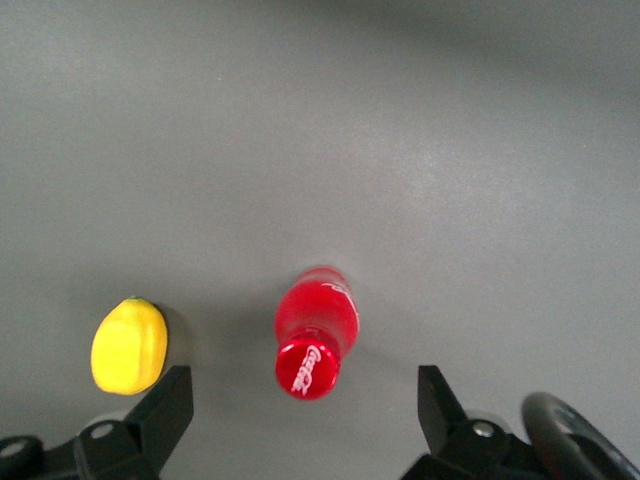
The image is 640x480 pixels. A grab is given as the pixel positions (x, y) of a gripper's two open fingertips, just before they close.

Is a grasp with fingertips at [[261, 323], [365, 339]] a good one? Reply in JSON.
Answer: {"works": true}

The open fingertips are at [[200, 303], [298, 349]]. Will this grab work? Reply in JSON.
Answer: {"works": false, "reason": "finger_hits_object"}

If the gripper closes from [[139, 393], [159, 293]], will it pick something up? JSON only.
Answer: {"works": true}

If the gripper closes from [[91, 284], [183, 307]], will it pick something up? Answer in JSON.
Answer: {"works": false, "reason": "slips"}

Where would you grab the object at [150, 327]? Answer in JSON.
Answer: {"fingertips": [[105, 302], [180, 374]]}

